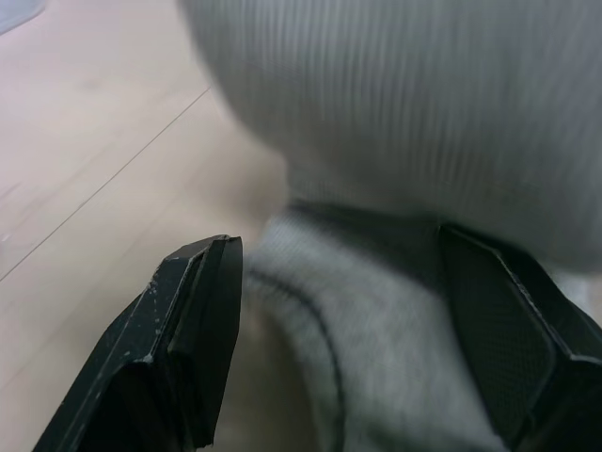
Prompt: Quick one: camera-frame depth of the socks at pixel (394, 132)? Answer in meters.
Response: 0.057

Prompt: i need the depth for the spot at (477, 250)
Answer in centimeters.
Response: 7.4

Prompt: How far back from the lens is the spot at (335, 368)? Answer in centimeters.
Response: 7.3

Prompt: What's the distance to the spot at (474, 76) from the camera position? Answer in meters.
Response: 0.051

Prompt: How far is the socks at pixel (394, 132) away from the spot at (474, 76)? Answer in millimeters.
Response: 13

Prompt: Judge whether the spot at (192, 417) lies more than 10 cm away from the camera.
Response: no

